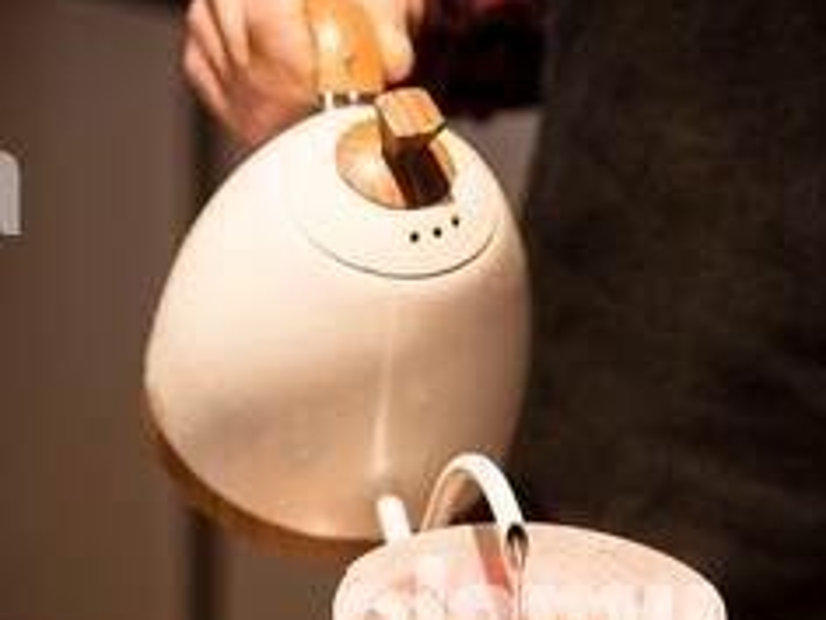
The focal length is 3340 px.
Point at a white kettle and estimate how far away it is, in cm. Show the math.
Position in the image: (341, 310)
Endpoints: (278, 541), (362, 8)
Size in the image = sqrt((362 - 278)**2 + (541 - 8)**2) = 540 px
Physical size ~ 18.6 cm
Distance = focal length * physical size / size in the image = 3340 * 18.6 / 540 = 115.0 cm
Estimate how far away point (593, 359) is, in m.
1.514
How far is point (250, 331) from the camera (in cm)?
114.9
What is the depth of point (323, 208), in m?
1.140
